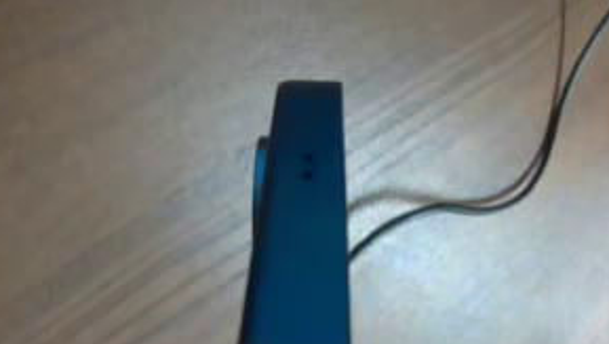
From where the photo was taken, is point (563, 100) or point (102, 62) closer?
point (102, 62)

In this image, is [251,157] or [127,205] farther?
[251,157]

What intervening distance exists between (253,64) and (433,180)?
0.13 metres

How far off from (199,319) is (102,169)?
76 mm

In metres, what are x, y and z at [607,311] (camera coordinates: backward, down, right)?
(-0.522, 0.108, 0.235)

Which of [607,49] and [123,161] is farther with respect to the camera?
[607,49]

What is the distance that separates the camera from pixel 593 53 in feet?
1.45

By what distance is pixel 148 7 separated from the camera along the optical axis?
0.24 metres

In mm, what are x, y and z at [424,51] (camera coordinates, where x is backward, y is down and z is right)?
(-338, -59, 59)

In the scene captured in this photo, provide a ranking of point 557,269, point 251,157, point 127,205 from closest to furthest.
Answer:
point 127,205, point 251,157, point 557,269

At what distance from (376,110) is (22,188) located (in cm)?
16.3

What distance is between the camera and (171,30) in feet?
0.82

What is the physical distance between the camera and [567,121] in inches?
17.18

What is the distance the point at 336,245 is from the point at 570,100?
383mm

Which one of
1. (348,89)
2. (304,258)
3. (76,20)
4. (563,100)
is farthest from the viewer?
(563,100)

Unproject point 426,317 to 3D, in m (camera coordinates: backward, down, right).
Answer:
(-0.373, 0.080, 0.067)

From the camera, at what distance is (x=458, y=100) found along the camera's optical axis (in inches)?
14.21

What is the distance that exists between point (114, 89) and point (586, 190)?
34.9 cm

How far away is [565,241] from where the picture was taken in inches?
18.09

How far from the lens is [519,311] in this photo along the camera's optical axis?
43.6cm

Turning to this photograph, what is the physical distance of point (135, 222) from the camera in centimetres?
25.2

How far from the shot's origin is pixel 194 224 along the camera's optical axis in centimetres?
26.8

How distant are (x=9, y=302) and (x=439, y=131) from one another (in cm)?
22.1
